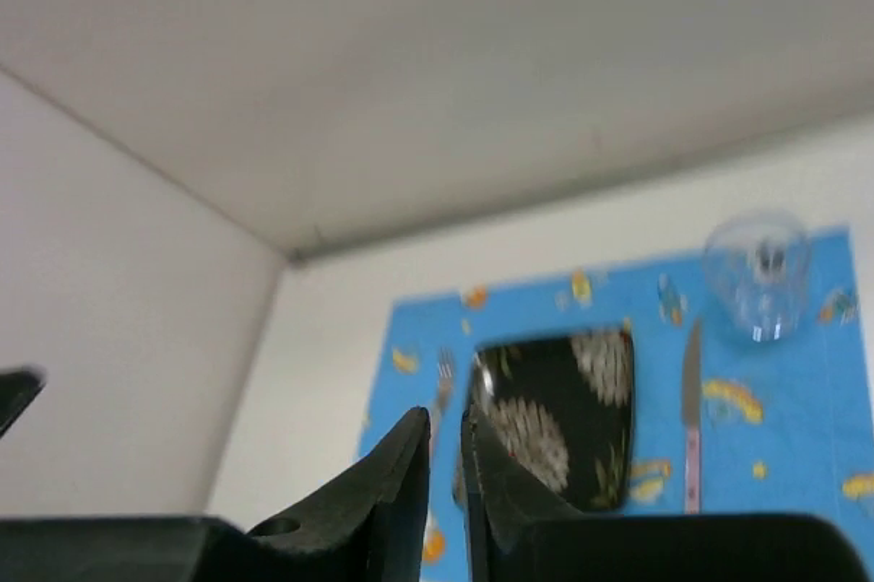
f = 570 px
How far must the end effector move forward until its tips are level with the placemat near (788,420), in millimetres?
Still 183 mm.
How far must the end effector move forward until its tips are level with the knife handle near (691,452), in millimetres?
Still 178 mm.
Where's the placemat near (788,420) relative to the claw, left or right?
Right, I think.
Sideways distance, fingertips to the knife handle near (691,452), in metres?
0.214 m right.
